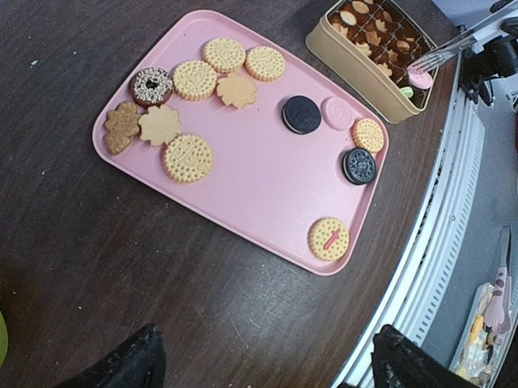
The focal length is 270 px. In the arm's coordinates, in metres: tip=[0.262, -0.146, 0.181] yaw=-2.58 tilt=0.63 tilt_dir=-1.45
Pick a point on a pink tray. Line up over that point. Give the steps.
Pink tray: at (276, 179)
Spot straight below the gripper: (216, 279)
Error right in the image ≈ 0.061 m
Error up in the image ≈ 0.103 m
Image right, in the arm's axes = (cos(yaw), sin(yaw)) = (cos(-2.58), sin(-2.58)) = (-0.846, -0.533)
Image up, in the arm's axes = (-sin(yaw), cos(yaw)) = (0.533, -0.846)
Move = error right · image right + error up · image up = 0.061 · (-0.846, -0.533) + 0.103 · (0.533, -0.846) = (0.003, -0.120) m
Goal = tip + move = (0.262, -0.146) + (0.003, -0.120) = (0.265, -0.266) m
Length of the move = √(0.003² + (-0.120)²) = 0.120 m
Already lined up (within 0.02 m)? 0.120 ≥ 0.02, so no
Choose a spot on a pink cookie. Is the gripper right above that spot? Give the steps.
Pink cookie: at (337, 111)
Spot straight below the gripper: (216, 279)
Error right in the image ≈ 0.139 m
Error up in the image ≈ 0.196 m
Image right, in the arm's axes = (cos(yaw), sin(yaw)) = (cos(-2.58), sin(-2.58)) = (-0.846, -0.533)
Image up, in the arm's axes = (-sin(yaw), cos(yaw)) = (0.533, -0.846)
Move = error right · image right + error up · image up = 0.139 · (-0.846, -0.533) + 0.196 · (0.533, -0.846) = (-0.013, -0.240) m
Goal = tip + move = (0.262, -0.146) + (-0.013, -0.240) = (0.249, -0.386) m
Length of the move = √((-0.013)² + (-0.240)²) = 0.240 m
Lined up (within 0.02 m)? 0.240 ≥ 0.02, so no
